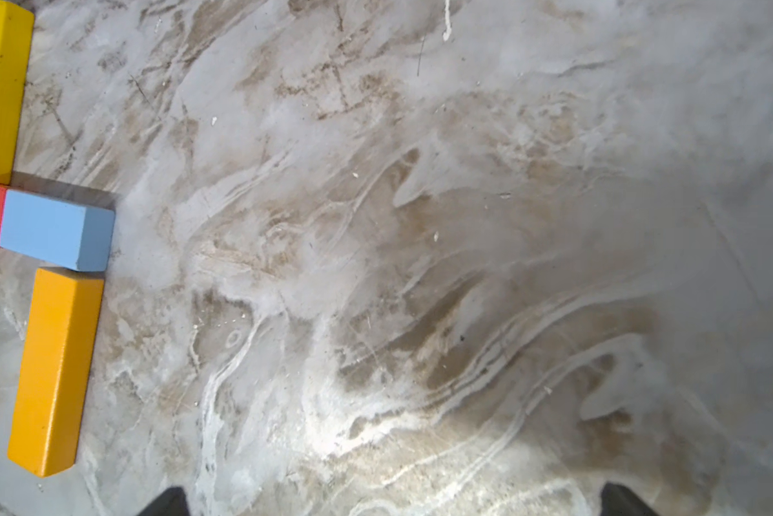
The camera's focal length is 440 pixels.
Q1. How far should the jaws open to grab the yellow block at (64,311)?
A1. For the yellow block at (64,311), the width is 3.2 cm.

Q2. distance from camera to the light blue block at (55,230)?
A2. From where the picture was taken, the light blue block at (55,230) is about 20.7 cm away.

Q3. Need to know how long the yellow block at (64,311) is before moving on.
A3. The true length of the yellow block at (64,311), not its pixel size, is 9.2 cm.

